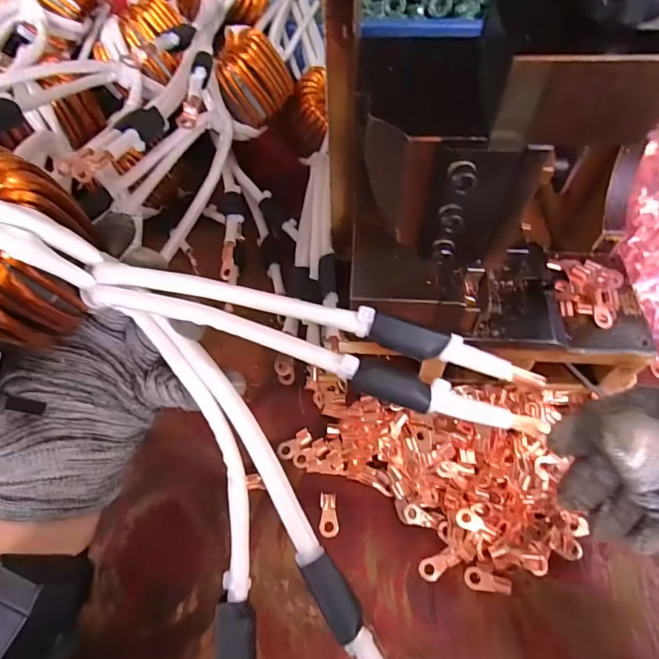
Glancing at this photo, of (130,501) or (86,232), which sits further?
(130,501)

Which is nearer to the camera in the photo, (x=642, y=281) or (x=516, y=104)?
(x=516, y=104)

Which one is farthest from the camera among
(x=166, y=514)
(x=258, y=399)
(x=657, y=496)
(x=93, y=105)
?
(x=93, y=105)

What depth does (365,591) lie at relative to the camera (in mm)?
254

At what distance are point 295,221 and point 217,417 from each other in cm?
24.0

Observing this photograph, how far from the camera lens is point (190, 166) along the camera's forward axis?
41.4 centimetres

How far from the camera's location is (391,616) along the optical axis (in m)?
0.25

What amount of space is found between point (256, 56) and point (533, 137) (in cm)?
28.9

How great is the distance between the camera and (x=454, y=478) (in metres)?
0.28

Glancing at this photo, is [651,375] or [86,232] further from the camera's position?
[651,375]

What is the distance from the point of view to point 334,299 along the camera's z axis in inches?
10.94

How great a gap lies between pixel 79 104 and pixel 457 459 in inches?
15.48

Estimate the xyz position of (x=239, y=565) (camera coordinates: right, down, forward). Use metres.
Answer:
(-0.038, 0.098, 0.181)

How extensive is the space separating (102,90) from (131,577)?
0.40 meters

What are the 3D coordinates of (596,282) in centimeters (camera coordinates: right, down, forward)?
(17.5, -3.1, 28.5)

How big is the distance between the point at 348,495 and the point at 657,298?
0.27 metres

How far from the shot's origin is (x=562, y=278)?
0.29 m

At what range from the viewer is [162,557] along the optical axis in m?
0.27

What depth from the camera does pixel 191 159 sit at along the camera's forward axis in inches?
16.19

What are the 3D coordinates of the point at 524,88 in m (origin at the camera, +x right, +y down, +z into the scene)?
(0.063, -0.078, 0.140)

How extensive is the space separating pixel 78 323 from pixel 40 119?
22.0 centimetres

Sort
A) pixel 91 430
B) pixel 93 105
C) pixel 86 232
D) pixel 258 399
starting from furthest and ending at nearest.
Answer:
pixel 93 105 → pixel 258 399 → pixel 91 430 → pixel 86 232

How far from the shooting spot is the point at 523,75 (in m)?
0.14
